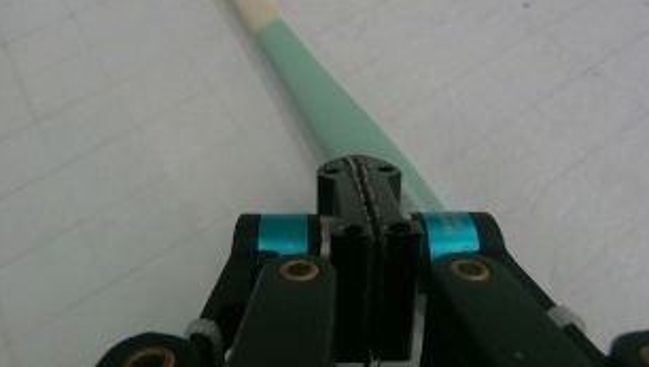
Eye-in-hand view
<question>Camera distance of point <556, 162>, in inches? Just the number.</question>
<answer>4.8</answer>
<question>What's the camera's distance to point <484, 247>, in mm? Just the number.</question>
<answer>75</answer>
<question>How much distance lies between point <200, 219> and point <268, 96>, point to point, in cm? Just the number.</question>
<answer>4.2</answer>
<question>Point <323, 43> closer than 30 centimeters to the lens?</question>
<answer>yep</answer>
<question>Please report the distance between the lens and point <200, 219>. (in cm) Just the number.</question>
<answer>11.5</answer>
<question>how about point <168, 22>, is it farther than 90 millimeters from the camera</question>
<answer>yep</answer>
